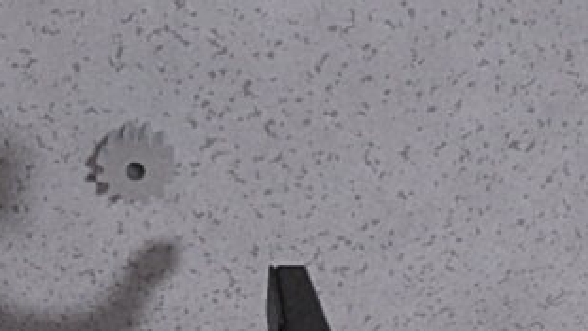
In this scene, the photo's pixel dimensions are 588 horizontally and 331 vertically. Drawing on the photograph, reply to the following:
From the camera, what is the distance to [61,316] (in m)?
0.189

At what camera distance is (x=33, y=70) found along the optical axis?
15.1 centimetres

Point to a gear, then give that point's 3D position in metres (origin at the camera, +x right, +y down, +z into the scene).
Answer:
[137, 152], at (-0.046, -0.004, 0.155)

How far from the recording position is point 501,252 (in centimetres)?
21.5

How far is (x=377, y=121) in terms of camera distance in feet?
0.592

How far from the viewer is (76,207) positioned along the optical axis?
172 millimetres

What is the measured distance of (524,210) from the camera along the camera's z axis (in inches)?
8.19

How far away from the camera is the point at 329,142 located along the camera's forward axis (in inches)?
7.09

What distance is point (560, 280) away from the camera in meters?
0.229
